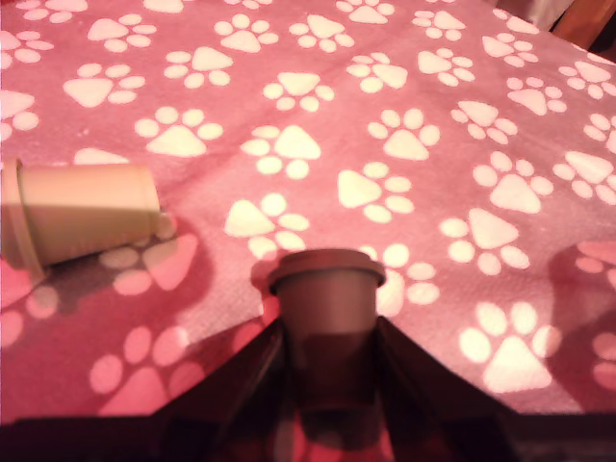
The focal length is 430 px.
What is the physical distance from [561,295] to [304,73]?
0.487 feet

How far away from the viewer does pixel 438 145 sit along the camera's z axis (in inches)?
7.71

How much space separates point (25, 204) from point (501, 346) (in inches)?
5.80

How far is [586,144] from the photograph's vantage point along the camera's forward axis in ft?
0.68

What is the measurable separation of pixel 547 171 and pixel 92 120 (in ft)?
0.64

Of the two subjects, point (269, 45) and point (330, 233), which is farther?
point (269, 45)

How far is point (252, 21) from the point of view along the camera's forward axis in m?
0.23

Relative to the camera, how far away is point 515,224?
17.5cm

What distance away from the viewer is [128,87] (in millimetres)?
194

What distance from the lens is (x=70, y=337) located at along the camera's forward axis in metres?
0.13

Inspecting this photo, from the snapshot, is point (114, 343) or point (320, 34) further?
point (320, 34)

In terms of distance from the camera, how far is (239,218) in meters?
0.16

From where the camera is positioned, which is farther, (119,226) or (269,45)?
(269,45)

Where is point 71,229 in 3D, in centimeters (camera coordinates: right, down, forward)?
(-7.0, -0.2, 12.8)

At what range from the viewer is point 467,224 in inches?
6.77

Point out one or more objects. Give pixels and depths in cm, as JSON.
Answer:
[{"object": "dark brown coffee capsule", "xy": [327, 298], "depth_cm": 11.2}, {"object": "pale cream capsule", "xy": [83, 214], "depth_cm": 12.8}]

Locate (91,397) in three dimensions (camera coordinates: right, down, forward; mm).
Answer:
(-60, 45, 119)

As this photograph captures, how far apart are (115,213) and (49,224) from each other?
0.02 meters
